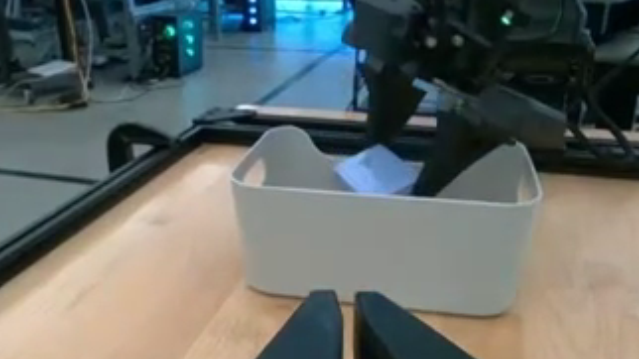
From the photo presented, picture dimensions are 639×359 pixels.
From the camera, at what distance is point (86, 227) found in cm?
53.1

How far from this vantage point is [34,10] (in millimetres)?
4272

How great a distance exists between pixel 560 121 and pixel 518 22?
2.80 inches

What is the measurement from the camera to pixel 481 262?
1.296ft

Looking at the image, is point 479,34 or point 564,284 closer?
point 479,34

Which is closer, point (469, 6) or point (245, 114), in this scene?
point (469, 6)

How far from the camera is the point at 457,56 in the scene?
414 millimetres

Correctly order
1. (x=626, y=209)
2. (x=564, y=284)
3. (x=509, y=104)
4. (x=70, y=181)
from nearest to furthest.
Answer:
1. (x=509, y=104)
2. (x=564, y=284)
3. (x=626, y=209)
4. (x=70, y=181)

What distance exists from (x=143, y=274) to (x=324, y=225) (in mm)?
148

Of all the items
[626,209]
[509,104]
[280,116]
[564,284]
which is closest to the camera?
[509,104]

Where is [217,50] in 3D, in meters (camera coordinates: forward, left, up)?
(5.197, 0.837, 1.040)

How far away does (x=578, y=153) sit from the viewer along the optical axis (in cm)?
66.8

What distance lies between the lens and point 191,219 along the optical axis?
549 millimetres

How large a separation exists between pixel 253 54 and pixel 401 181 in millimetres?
4677

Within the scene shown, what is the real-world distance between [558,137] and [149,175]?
1.293 feet

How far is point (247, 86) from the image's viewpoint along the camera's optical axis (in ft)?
13.89

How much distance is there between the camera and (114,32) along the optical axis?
4.50 meters

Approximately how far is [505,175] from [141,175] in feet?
1.12

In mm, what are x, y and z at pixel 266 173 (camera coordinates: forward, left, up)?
(496, 42, 4)

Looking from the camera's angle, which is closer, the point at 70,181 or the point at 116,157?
the point at 116,157

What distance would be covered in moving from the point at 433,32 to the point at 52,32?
4549mm

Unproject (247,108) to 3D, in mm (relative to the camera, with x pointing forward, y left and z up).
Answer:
(841, 96, 93)

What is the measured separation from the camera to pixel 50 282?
443 millimetres
